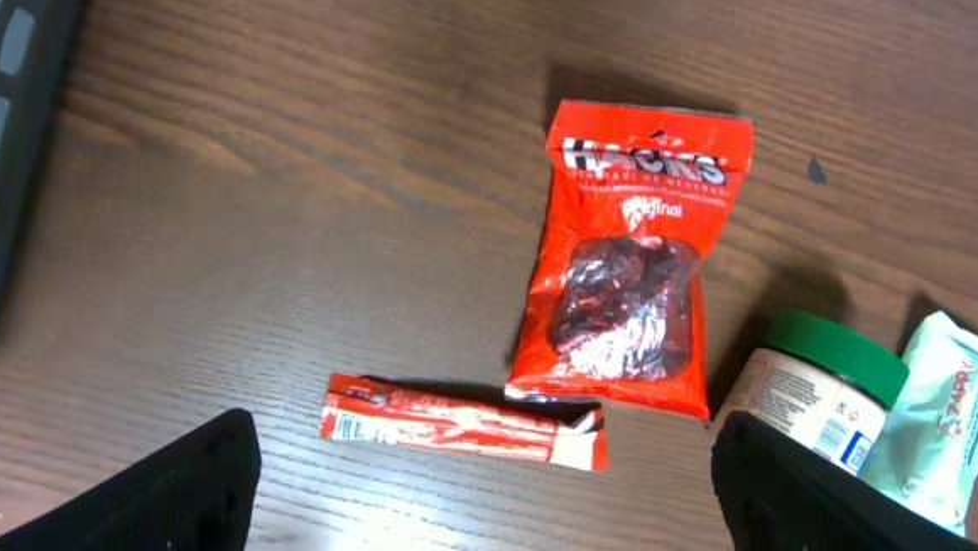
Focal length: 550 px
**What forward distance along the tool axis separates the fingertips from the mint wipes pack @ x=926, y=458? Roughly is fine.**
Around 6 in

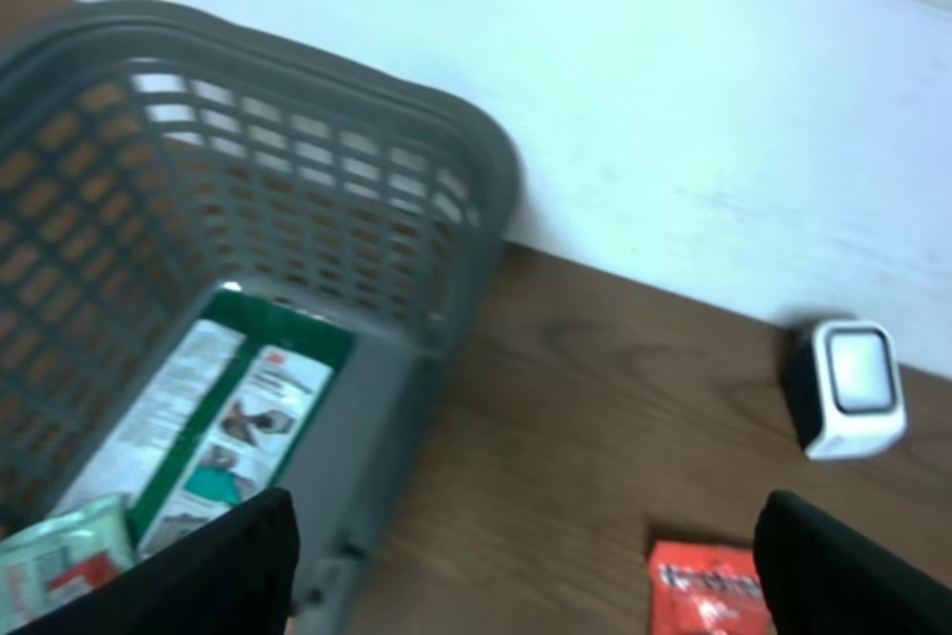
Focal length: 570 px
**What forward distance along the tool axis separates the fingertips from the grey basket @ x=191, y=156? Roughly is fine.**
Around 14 in

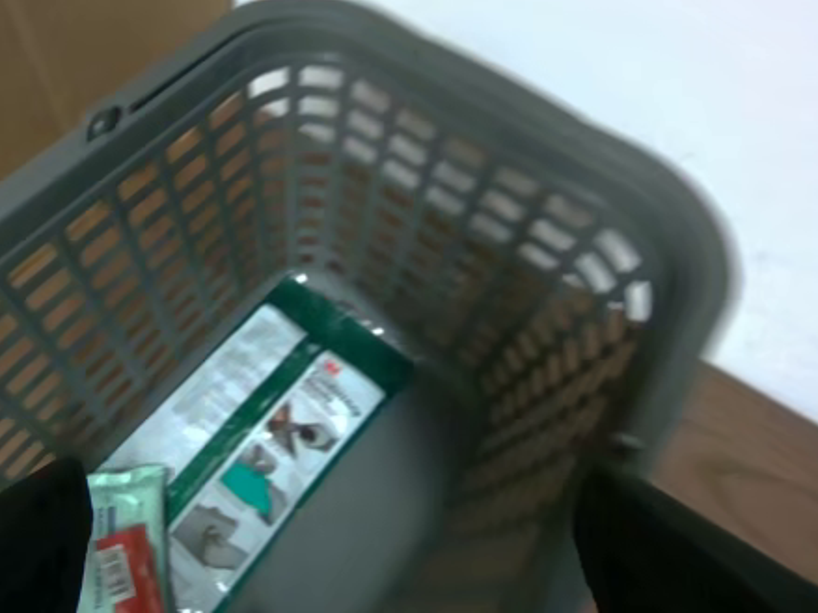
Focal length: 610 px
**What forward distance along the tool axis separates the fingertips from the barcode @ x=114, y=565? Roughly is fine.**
Around 8 in

